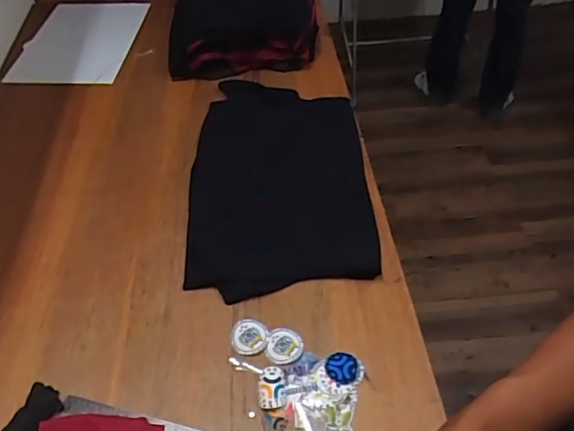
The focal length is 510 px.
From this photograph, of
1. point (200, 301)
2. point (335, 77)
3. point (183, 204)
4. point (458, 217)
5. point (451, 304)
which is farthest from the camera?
point (458, 217)

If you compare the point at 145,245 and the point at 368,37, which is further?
the point at 368,37

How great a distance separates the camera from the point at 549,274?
1.839m

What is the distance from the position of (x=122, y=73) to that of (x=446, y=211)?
52.03 inches

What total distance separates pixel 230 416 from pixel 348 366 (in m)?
0.191

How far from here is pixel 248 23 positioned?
3.960 feet

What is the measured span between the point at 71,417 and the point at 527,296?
5.107ft

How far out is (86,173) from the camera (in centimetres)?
108.5

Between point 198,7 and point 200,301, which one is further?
point 198,7

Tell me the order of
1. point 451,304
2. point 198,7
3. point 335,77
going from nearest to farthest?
point 198,7, point 335,77, point 451,304

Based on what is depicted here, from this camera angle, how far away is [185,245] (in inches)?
37.41

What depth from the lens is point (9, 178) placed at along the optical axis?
3.574 ft

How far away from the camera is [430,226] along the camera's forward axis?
6.453ft

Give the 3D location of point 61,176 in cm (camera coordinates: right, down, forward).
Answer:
(-48.2, -8.2, 108.7)

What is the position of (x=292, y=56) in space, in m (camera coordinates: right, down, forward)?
(0.015, -0.402, 1.291)

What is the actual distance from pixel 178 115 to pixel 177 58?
5.72 inches

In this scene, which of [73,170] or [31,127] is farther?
[31,127]

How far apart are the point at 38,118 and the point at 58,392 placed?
73.6 centimetres

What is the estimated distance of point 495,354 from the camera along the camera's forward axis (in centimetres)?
165.7

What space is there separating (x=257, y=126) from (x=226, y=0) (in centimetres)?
30.6

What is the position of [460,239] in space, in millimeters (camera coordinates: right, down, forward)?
(661, 92, 1942)

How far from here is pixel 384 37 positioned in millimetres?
2613

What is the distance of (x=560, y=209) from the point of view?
2044mm
